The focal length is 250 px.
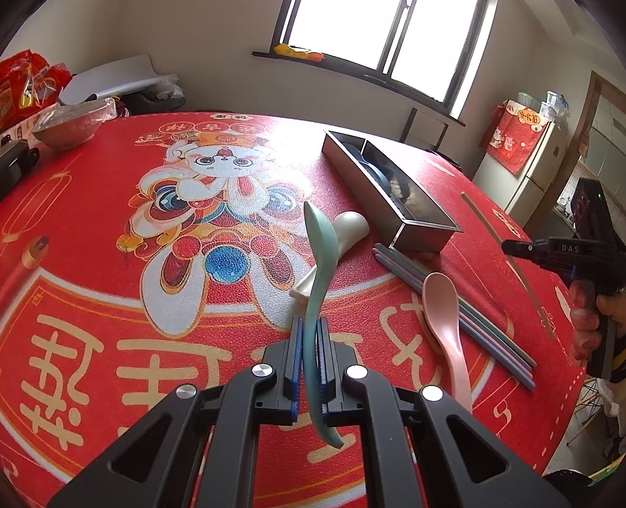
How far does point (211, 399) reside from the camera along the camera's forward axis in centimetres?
6.5

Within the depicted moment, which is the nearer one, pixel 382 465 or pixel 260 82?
pixel 382 465

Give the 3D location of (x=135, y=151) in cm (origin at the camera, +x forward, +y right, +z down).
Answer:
(28.6, -27.2, -16.1)

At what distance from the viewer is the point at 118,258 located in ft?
0.50

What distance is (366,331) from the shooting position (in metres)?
0.17

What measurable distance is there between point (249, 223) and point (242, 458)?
0.20 meters

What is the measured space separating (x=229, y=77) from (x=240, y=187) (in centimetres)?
111.2

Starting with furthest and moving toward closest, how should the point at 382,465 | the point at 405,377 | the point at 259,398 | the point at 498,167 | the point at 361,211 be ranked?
the point at 498,167, the point at 361,211, the point at 405,377, the point at 259,398, the point at 382,465

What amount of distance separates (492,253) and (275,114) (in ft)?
4.03

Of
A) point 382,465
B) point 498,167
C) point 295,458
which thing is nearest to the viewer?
point 382,465

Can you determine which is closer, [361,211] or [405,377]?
[405,377]

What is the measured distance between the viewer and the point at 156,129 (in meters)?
0.37

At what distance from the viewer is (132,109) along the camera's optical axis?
0.64 m

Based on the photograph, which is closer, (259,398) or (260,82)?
(259,398)

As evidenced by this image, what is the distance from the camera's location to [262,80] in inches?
40.03

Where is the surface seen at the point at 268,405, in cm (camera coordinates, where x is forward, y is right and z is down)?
(6.2, -1.3, 4.4)

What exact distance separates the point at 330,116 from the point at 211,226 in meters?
1.32

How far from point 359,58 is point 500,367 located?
1.63 metres

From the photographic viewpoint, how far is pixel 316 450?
3.93 inches

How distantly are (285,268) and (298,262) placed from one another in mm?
14

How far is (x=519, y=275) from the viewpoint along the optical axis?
30.3 centimetres

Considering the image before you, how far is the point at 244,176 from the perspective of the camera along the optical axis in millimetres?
286

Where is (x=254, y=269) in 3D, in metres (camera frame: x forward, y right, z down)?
(0.184, -0.044, 0.011)
